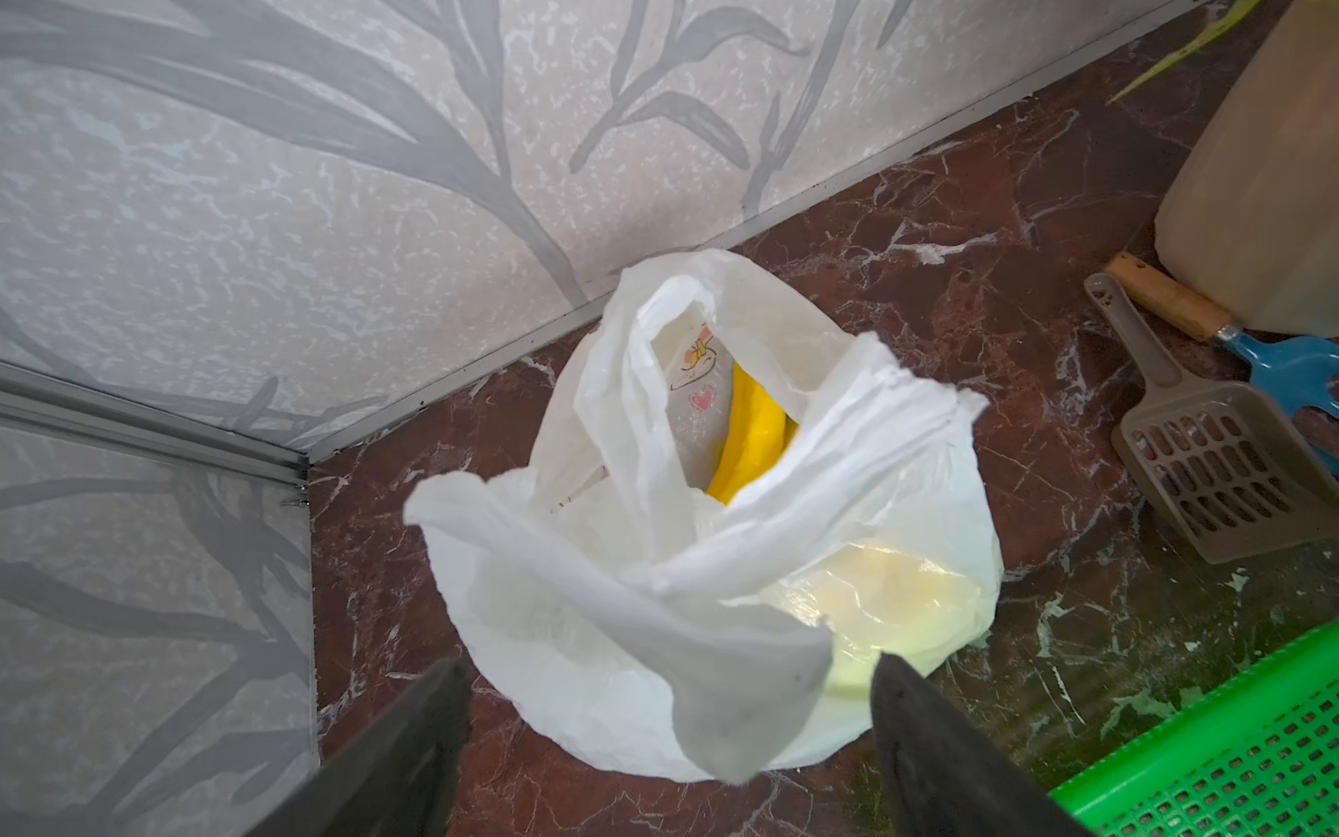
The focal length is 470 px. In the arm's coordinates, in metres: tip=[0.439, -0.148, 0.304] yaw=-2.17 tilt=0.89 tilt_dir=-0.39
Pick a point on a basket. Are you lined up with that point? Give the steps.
Basket: at (1169, 774)
Spot straight below the gripper: (760, 641)
Gap right in the picture ≈ 0.186 m
Gap up in the picture ≈ -0.049 m
Picture right, in the arm's axes = (cos(yaw), sin(yaw)) = (cos(-2.17), sin(-2.17)) = (-0.564, -0.826)
Picture up, in the arm's axes = (-sin(yaw), cos(yaw)) = (0.826, -0.564)
Move = gap right × picture right + gap up × picture up = 0.186 × (-0.564, -0.826) + (-0.049) × (0.826, -0.564) = (-0.145, -0.126) m
Goal = tip + move = (0.439, -0.148) + (-0.145, -0.126) = (0.294, -0.274) m
Distance to move = √((-0.145)² + (-0.126)²) = 0.192 m
Lined up (within 0.02 m)? 0.192 ≥ 0.02, so no
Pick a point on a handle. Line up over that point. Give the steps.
Handle: at (1164, 373)
Spot straight below the gripper: (760, 641)
Gap right in the picture ≈ 0.295 m
Gap up in the picture ≈ 0.163 m
Picture right, in the arm's axes = (cos(yaw), sin(yaw)) = (cos(-2.17), sin(-2.17)) = (-0.564, -0.826)
Picture up, in the arm's axes = (-sin(yaw), cos(yaw)) = (0.826, -0.564)
Move = gap right × picture right + gap up × picture up = 0.295 × (-0.564, -0.826) + 0.163 × (0.826, -0.564) = (-0.032, -0.336) m
Goal = tip + move = (0.439, -0.148) + (-0.032, -0.336) = (0.407, -0.484) m
Distance to move = √((-0.032)² + (-0.336)²) = 0.338 m
Lined up before moving (within 0.02 m)? 0.338 ≥ 0.02, so no
